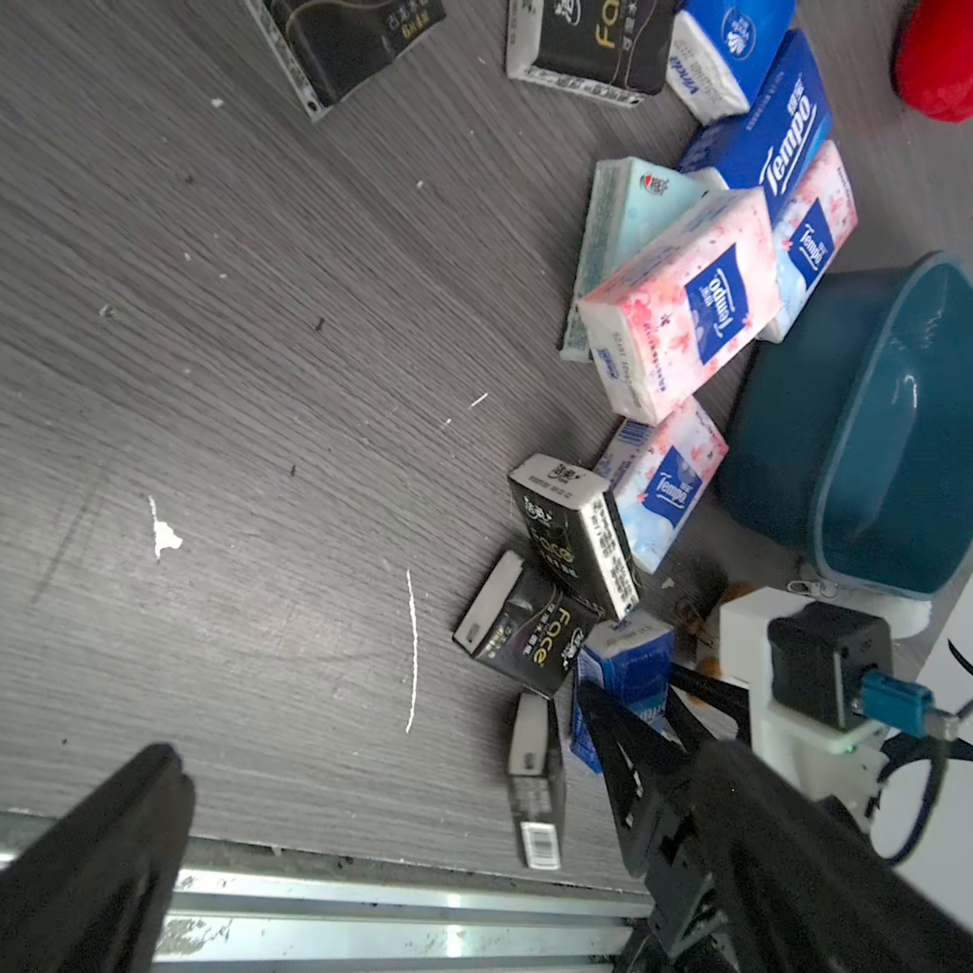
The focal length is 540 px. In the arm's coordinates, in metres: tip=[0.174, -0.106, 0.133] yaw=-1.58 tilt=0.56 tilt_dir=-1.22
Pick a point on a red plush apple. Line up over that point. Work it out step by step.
Red plush apple: at (955, 49)
Where the gripper would land: (259, 535)
Offset right in the image ≈ 0.367 m
Offset up in the image ≈ 0.196 m
Image right, in the arm's axes = (cos(yaw), sin(yaw)) = (cos(-1.58), sin(-1.58)) = (-0.009, -1.000)
Image up, in the arm's axes = (-sin(yaw), cos(yaw)) = (1.000, -0.009)
Move = offset right × image right + offset up × image up = 0.367 × (-0.009, -1.000) + 0.196 × (1.000, -0.009) = (0.193, -0.369) m
Target = tip + move = (0.174, -0.106) + (0.193, -0.369) = (0.367, -0.475) m
Distance to move = √(0.193² + (-0.369)²) = 0.416 m
Lined up before the move (within 0.02 m)? 0.416 ≥ 0.02, so no
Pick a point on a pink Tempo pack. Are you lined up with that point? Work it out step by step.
Pink Tempo pack: at (690, 298)
Where the gripper would land: (259, 535)
Offset right in the image ≈ 0.140 m
Offset up in the image ≈ 0.076 m
Image right, in the arm's axes = (cos(yaw), sin(yaw)) = (cos(-1.58), sin(-1.58)) = (-0.009, -1.000)
Image up, in the arm's axes = (-sin(yaw), cos(yaw)) = (1.000, -0.009)
Move = offset right × image right + offset up × image up = 0.140 × (-0.009, -1.000) + 0.076 × (1.000, -0.009) = (0.075, -0.141) m
Target = tip + move = (0.174, -0.106) + (0.075, -0.141) = (0.249, -0.247) m
Distance to move = √(0.075² + (-0.141)²) = 0.160 m
Lined up (within 0.02 m)? 0.160 ≥ 0.02, so no
